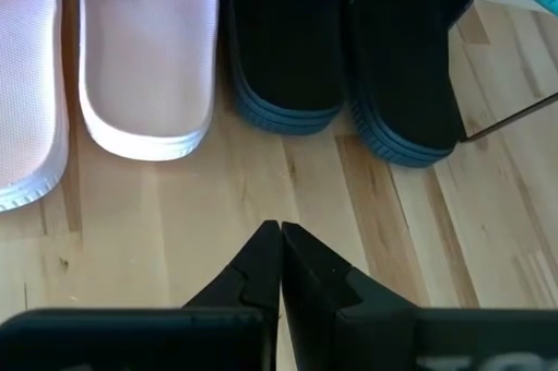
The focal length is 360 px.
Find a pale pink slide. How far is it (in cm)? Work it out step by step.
Location: (147, 43)
Endpoints: (80, 69), (214, 69)
Size in the image = 214 − 80 = 134 px
Actual size ≈ 8.0 cm
Distance from the camera = focal length × actual size ÷ size in the image = 360 × 8.0 ÷ 134 = 21.5 cm
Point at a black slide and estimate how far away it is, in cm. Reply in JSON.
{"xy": [284, 10], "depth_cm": 26.2}
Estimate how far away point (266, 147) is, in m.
0.249
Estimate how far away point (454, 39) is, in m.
0.354
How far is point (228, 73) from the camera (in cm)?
25.7
